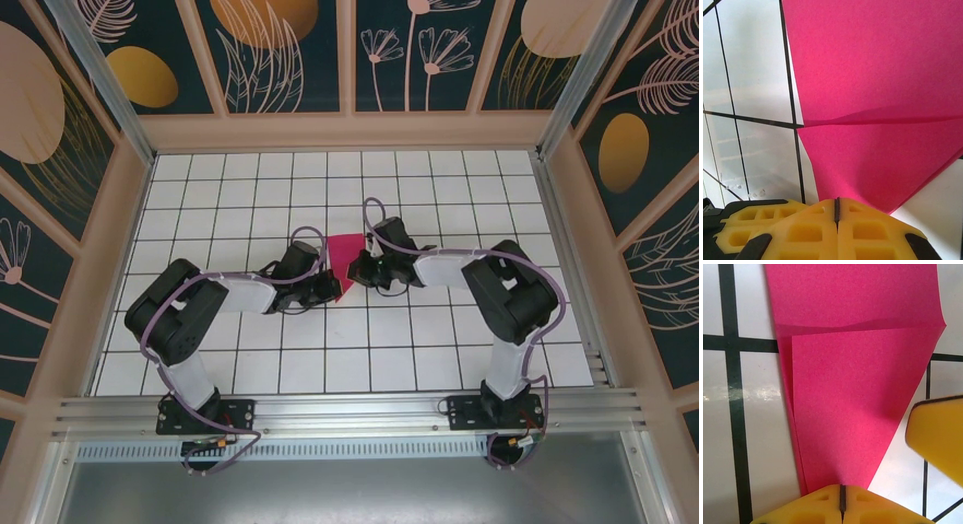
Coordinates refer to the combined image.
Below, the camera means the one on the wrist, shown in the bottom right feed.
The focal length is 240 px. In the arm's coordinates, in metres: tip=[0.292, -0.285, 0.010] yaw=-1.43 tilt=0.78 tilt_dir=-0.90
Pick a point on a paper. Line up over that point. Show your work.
Paper: at (852, 385)
Where the gripper would land: (836, 494)
Gap right in the picture ≈ 0.005 m
Gap up in the picture ≈ 0.044 m
Picture right, in the arm's axes = (cos(yaw), sin(yaw)) = (cos(-1.43), sin(-1.43)) = (0.140, -0.990)
Picture up, in the arm's axes = (-sin(yaw), cos(yaw)) = (0.990, 0.140)
Move = gap right * picture right + gap up * picture up = 0.005 * (0.140, -0.990) + 0.044 * (0.990, 0.140) = (0.044, 0.001) m
New position = tip + move = (0.292, -0.285) + (0.044, 0.001) = (0.336, -0.284) m
Distance to move = sqrt(0.044^2 + 0.001^2) = 0.044 m
Lined up to begin with (within 0.02 m)? 0.044 >= 0.02, so no
